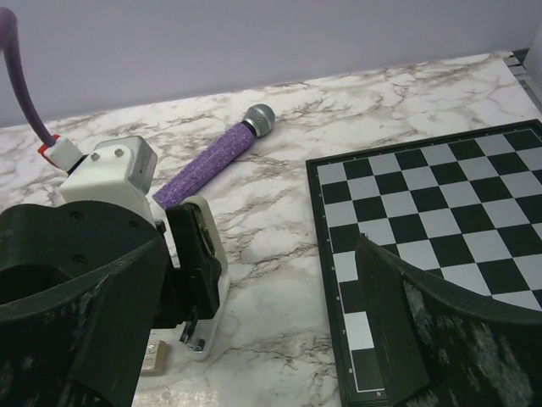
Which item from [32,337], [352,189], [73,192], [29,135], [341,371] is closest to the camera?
[32,337]

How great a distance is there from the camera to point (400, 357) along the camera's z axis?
0.099m

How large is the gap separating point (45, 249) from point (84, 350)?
0.221ft

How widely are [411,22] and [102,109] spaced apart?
66.0 centimetres

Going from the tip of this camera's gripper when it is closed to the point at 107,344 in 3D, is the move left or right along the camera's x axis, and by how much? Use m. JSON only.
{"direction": "left", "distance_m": 0.043}

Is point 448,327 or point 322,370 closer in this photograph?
point 448,327

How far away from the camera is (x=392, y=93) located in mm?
575

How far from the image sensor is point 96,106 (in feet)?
2.450

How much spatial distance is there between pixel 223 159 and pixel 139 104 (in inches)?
13.43

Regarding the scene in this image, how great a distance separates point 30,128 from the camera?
0.771 metres

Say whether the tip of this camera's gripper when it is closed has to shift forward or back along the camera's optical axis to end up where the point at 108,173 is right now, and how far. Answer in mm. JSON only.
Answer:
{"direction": "forward", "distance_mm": 73}

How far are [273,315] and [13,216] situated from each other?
0.285m

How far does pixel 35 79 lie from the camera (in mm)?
704

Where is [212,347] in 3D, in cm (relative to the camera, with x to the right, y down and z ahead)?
(-6.7, 15.7, 36.6)

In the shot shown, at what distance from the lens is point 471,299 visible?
0.081 meters

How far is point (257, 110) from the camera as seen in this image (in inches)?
21.42

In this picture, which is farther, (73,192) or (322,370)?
(322,370)

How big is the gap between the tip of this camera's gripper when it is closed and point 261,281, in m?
0.266

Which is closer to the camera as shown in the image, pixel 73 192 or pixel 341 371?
pixel 73 192

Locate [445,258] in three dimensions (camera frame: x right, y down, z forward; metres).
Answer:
(0.184, 0.056, 0.351)

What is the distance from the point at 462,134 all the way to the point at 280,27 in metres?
0.358

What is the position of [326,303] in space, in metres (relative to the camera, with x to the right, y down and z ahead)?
(0.059, 0.109, 0.371)

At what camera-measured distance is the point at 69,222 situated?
151 mm

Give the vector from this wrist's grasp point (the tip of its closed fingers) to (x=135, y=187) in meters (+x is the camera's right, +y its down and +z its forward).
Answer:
(-0.087, -0.031, 0.075)

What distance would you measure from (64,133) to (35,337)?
2.603ft

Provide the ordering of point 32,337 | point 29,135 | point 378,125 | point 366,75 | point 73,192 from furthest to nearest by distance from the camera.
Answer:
point 29,135 → point 366,75 → point 378,125 → point 73,192 → point 32,337

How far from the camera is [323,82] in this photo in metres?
0.638
